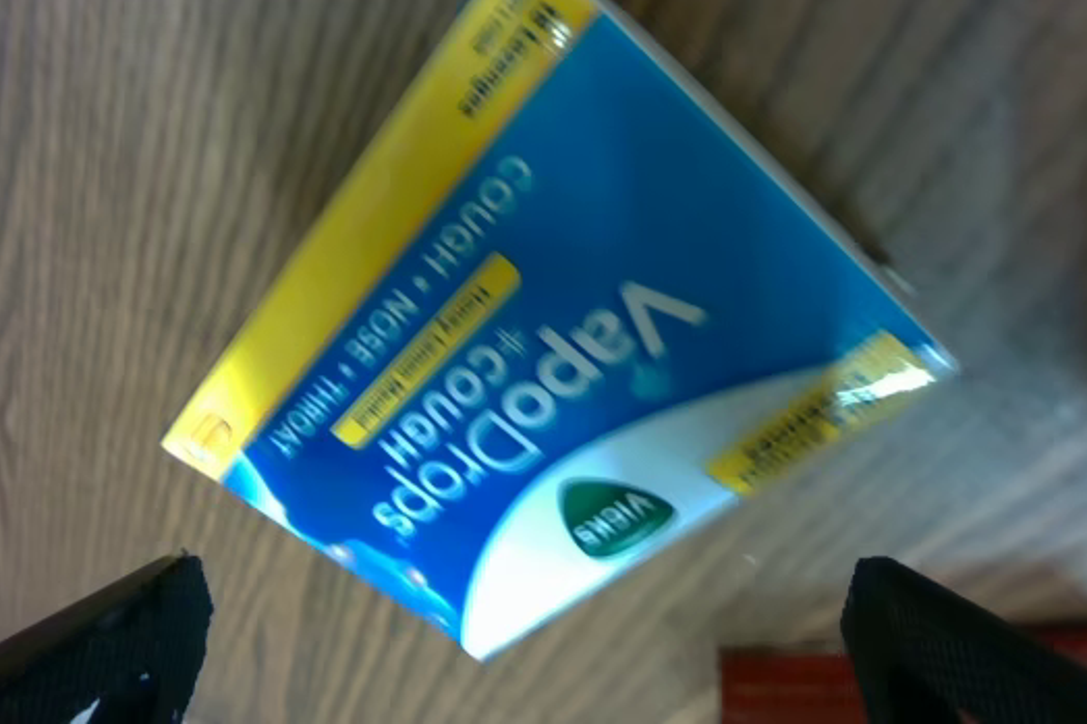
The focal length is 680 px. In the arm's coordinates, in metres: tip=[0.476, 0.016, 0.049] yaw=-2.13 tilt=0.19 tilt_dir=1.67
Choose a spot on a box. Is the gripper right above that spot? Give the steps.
Box: pixel (575, 326)
Spot straight below the gripper: (538, 476)
Error right in the picture ≈ 0.005 m
Error up in the picture ≈ 0.030 m
Picture right, in the arm's axes = (cos(yaw), sin(yaw)) = (cos(-2.13), sin(-2.13)) = (-0.531, -0.848)
Picture up, in the arm's axes = (-sin(yaw), cos(yaw)) = (0.848, -0.531)
Move = error right · picture right + error up · picture up = 0.005 · (-0.531, -0.848) + 0.030 · (0.848, -0.531) = (0.023, -0.020) m
Target = tip + move = (0.476, 0.016) + (0.023, -0.020) = (0.499, -0.004) m
Distance to move = √(0.023² + (-0.020)²) = 0.030 m
Lined up (within 0.02 m)? 0.030 ≥ 0.02, so no
